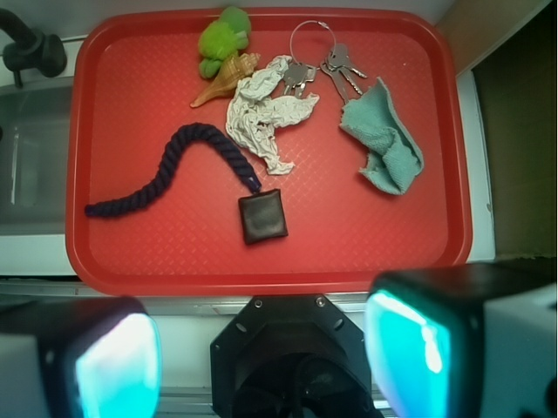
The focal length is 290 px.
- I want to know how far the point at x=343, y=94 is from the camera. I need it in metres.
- Its depth is about 0.303 metres.
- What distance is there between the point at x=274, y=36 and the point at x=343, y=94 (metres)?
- The distance is about 0.101 metres.
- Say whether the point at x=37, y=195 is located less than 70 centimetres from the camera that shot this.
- Yes
